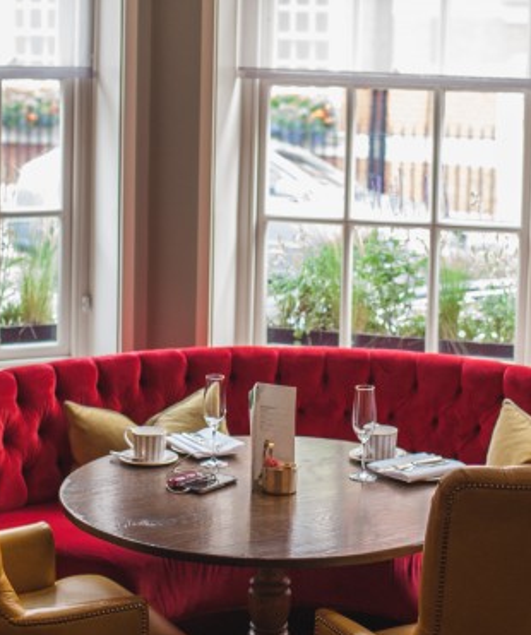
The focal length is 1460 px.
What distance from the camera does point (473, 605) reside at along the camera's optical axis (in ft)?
9.42

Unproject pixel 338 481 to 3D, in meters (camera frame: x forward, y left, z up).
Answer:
(3.85, -0.19, -0.43)

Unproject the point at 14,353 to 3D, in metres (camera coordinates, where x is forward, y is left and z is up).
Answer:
(5.29, 0.90, -0.13)

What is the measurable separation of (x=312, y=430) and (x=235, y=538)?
159 cm

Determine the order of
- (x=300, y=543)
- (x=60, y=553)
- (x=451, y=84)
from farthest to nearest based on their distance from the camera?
1. (x=451, y=84)
2. (x=60, y=553)
3. (x=300, y=543)

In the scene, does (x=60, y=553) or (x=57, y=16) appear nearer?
(x=60, y=553)

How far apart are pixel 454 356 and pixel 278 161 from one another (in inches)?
39.6

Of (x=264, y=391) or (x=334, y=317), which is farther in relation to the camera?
(x=334, y=317)

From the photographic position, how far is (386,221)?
520cm

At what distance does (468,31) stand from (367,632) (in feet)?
8.40

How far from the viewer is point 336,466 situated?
4013 millimetres

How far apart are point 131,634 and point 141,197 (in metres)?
2.20

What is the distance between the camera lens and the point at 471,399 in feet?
15.6

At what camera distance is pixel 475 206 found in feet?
16.8

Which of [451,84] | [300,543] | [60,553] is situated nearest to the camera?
[300,543]

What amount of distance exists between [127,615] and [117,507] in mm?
346

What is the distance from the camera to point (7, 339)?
209 inches

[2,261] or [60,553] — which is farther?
[2,261]

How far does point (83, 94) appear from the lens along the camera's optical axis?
5.29 meters

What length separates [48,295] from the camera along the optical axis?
534 centimetres

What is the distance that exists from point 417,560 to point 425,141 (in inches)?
63.0

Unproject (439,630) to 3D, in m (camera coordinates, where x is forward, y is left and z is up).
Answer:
(2.90, -0.35, -0.62)

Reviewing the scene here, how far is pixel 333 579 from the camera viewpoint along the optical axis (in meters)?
4.49
